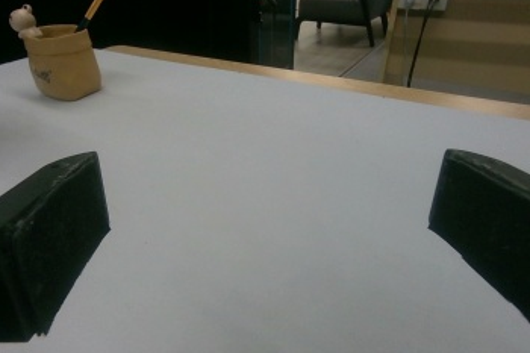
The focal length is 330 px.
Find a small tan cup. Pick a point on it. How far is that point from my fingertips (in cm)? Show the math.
Where the fingertips would meet: at (270, 196), depth ≈ 11.2 cm
Small tan cup: at (64, 65), depth ≈ 39.1 cm
Ahead = object depth - fingertip depth = 39.1 - 11.2 = 27.9 cm
Right of the fingertips ≈ -22.4 cm
Down from the fingertips ≈ -13.6 cm
Distance = √(ahead² + right² + down²) = √(27.9² + (-22.4)² + (-13.6)²) = 38.3 cm
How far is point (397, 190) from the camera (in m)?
0.241
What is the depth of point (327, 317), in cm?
16.3
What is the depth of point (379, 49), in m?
3.097
